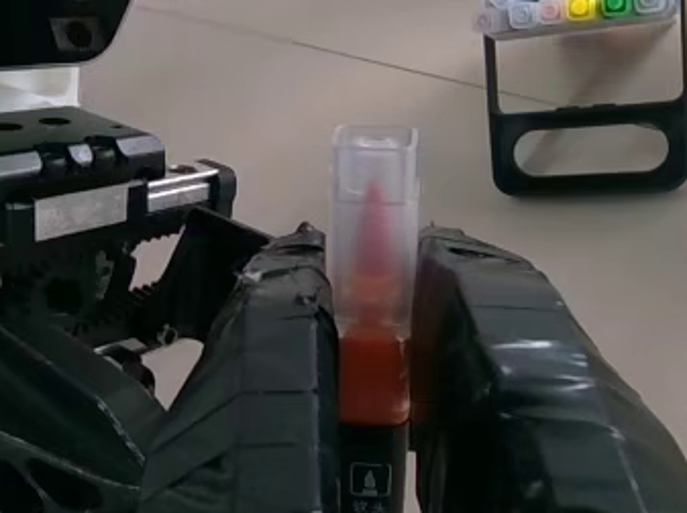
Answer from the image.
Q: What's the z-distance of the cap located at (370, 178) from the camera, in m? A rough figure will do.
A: roughly 0.09 m
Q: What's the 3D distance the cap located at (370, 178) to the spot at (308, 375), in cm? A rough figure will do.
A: roughly 3 cm
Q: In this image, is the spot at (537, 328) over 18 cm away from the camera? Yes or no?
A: no
